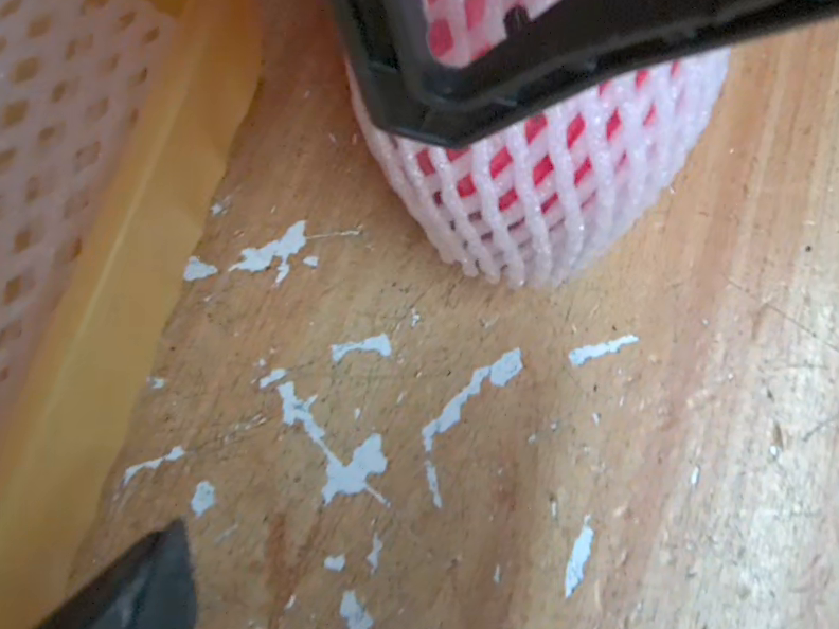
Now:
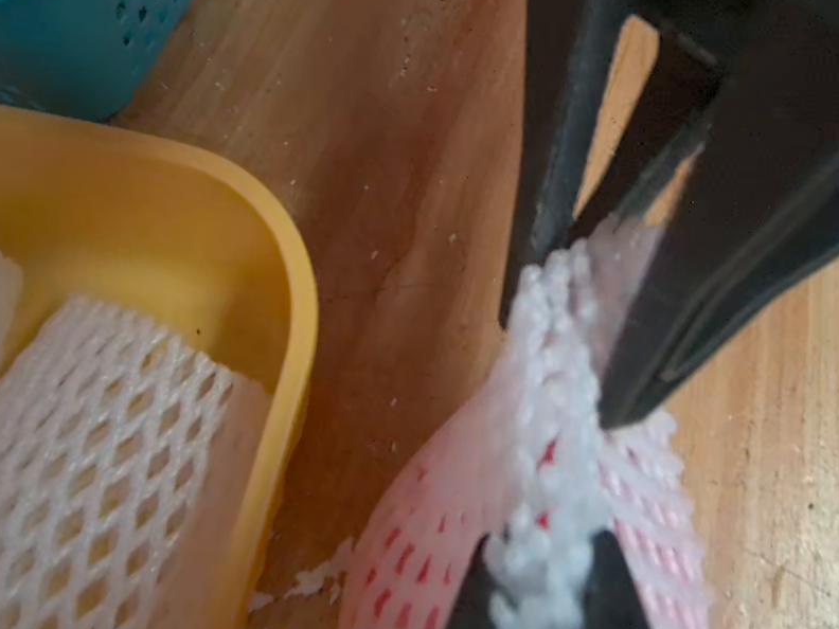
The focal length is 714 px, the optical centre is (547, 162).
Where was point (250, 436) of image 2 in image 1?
[177, 84]
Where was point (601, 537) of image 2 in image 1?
moved
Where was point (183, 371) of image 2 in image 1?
out of view
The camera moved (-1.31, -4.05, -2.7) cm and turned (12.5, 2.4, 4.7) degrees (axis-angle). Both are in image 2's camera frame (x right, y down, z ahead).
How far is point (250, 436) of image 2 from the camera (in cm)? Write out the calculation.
In image 1: (177, 84)
Lens distortion: small, but non-square pixels can throw off triangulation
Estimated depth ≈ 18.1 cm
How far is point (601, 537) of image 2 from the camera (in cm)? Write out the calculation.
In image 1: it moved, so can't triangulate
Estimated depth ≈ 8.8 cm
